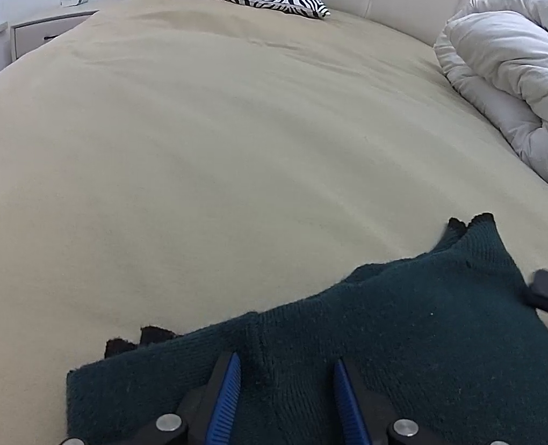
Prompt: So how far is the spot at x=438, y=146 from the spot at x=250, y=380 (inches)? Don't use digits.
Response: twelve inches

Prompt: Given 2 inches, is the spot at x=354, y=352 nearer the camera than that?
Response: no

Prompt: how far between the spot at x=159, y=366 and the spot at x=423, y=344
In inches, please. Don't use digits.
Response: four inches

Prompt: i need the depth for the spot at x=438, y=146
In inches, please. Don't use digits.
Response: twelve inches

Prompt: Is the camera closer to the spot at x=159, y=366 than to the spot at x=423, y=344?
Response: yes

Prompt: Measured from the camera, is the spot at x=398, y=28 farther than the spot at x=250, y=380?
Response: yes

